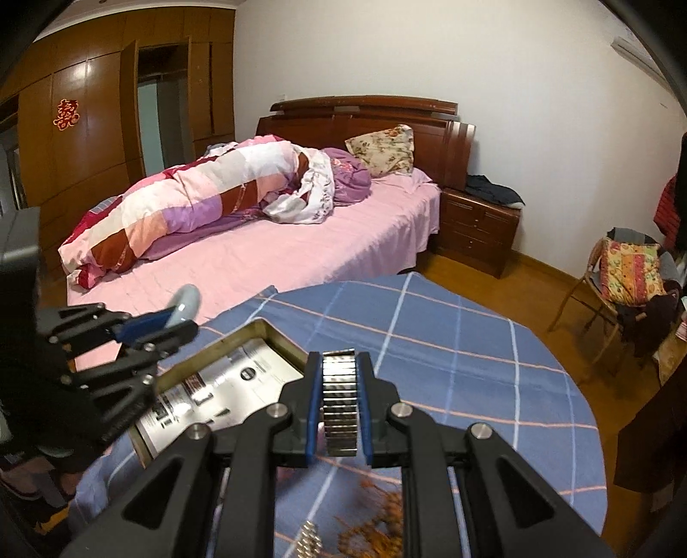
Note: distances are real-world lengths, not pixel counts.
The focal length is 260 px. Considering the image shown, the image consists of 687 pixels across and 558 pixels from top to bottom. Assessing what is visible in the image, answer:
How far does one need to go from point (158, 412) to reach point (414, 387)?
0.934 feet

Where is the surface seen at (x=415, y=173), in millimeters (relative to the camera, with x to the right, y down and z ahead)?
(514, -765, 1502)

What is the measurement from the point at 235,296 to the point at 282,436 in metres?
0.602

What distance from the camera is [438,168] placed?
1.505 meters

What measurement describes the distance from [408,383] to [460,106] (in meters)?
1.953

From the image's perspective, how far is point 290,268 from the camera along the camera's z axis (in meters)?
0.733

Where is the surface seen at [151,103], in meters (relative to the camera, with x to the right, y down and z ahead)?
(-2.323, -2.410, 2.049)

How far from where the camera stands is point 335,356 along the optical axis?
117mm

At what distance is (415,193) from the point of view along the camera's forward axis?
136.5 centimetres

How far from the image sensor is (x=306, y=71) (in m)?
1.777

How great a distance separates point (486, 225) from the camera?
54.64 inches

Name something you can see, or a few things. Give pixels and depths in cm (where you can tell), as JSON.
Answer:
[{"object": "tin", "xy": [257, 326], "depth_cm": 29.7}, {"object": "metal-link watch band", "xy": [338, 404]}]

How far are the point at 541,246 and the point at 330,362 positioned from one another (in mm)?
2126

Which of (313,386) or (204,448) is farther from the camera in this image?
(313,386)

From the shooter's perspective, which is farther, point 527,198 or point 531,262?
point 531,262

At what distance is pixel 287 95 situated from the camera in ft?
6.629

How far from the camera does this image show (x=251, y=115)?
2386 millimetres
